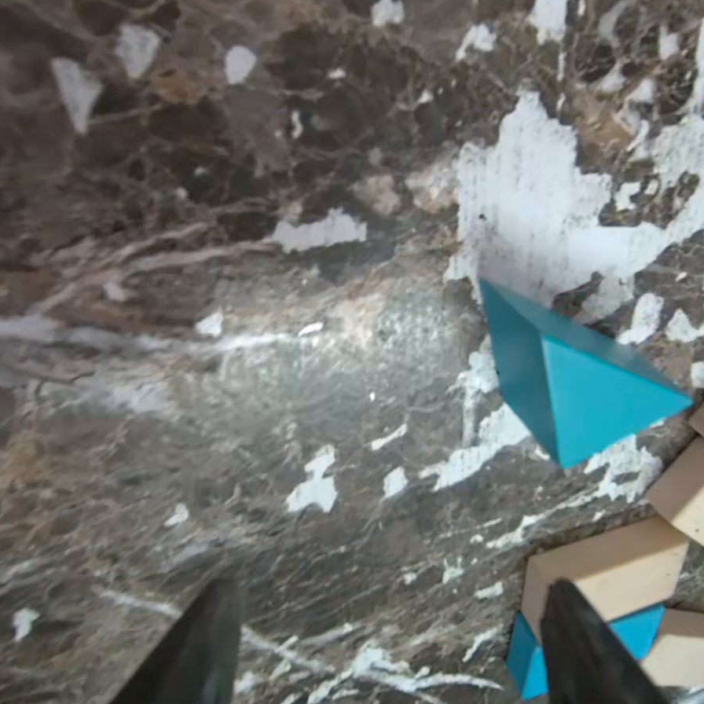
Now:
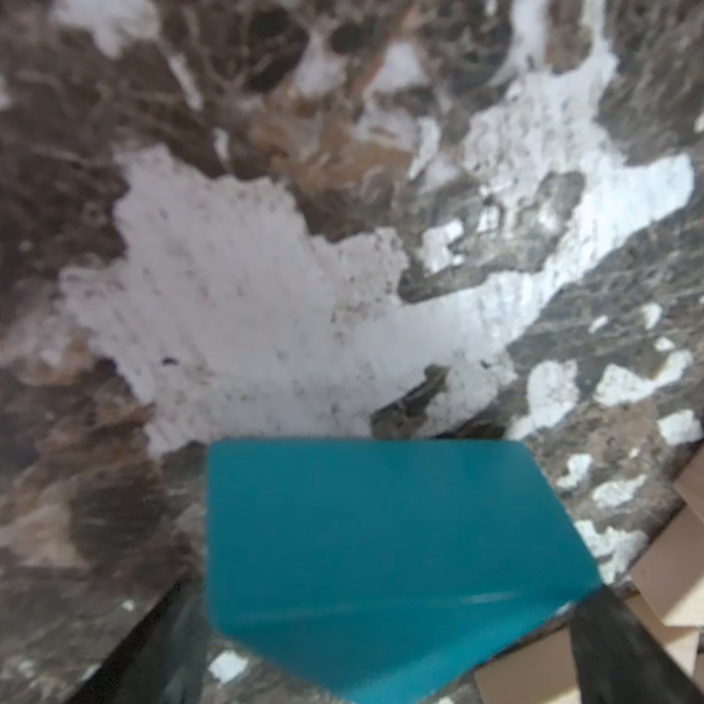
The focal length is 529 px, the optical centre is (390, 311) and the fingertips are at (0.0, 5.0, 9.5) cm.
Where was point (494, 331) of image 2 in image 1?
[632, 261]
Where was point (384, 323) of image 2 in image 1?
[585, 233]
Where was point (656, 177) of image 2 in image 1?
out of view
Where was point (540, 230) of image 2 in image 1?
[672, 203]
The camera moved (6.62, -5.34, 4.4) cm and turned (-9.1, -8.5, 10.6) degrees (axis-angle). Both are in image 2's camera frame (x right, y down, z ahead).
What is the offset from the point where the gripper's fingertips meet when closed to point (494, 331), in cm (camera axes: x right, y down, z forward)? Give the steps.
Match in image 1: (632, 261)
Lens distortion: small
With the camera's turn undone = (632, 261) rotated by (9.1, 8.5, -10.6) degrees = (722, 109)
Shift in x = 722 - 494 = 228 px
Pixels from centre = 722 - 390 = 332 px
Depth = (focal length × move right - pixels from centre × move ahead) / shift = (529 × 6.62 - 332 × 4.4) / 228 = (3501.98 - 1460.8) / 228 = 2041.18 / 228 = 9.0 cm
Right of the camera = (x - centre x) × depth / focal length = (494 - 390) × 9.0 / 529 = 1.8 cm
Down from the camera = (y - centre y) × depth / focal length = (331 - 311) × 9.0 / 529 = 0.3 cm
Offset = (right, down, depth) - fingertips = (1.8, 0.3, 9.0) - (0.0, 5.0, 9.5) = (1.8, -4.7, -0.5) cm
Between the fingers? no
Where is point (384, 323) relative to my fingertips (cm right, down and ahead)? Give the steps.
Match in image 1: (585, 233)
Lens distortion: small
With the camera's turn undone = (585, 233) rotated by (9.1, 8.5, -10.6) degrees = (662, 89)
Shift in x = 662 - 384 = 278 px
Pixels from centre = 662 - 390 = 272 px
Depth = (focal length × move right - pixels from centre × move ahead) / shift = (529 × 6.62 - 272 × 4.4) / 278 = (3501.98 - 1196.8) / 278 = 2305.18 / 278 = 8.3 cm
Right of the camera = (x - centre x) × depth / focal length = (384 - 390) × 8.3 / 529 = -0.1 cm
Down from the camera = (y - centre y) × depth / focal length = (323 - 311) × 8.3 / 529 = 0.2 cm
Offset = (right, down, depth) - fingertips = (-0.1, 0.2, 8.3) - (0.0, 5.0, 9.5) = (-0.1, -4.8, -1.2) cm
Between the fingers? no
